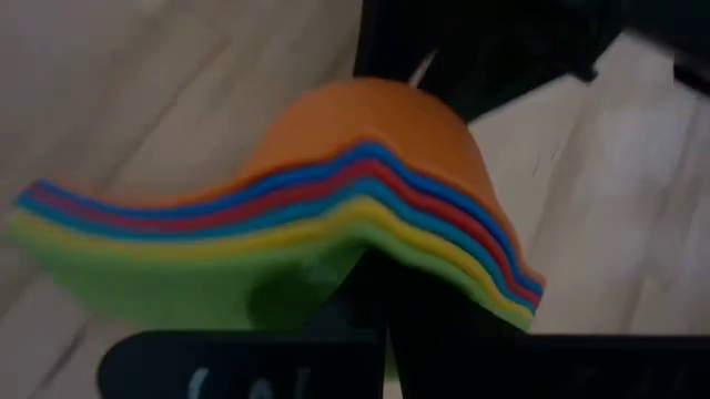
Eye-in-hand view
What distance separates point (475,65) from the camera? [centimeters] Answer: 10.8 cm or so.
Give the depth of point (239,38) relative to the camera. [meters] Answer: Around 0.151 m.
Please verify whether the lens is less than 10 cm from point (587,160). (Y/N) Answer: N
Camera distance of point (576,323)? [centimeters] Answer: The camera is 25.2 cm from point (576,323).
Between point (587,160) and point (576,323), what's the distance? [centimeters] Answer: They're about 11.8 cm apart.
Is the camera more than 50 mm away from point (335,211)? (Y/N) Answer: Y
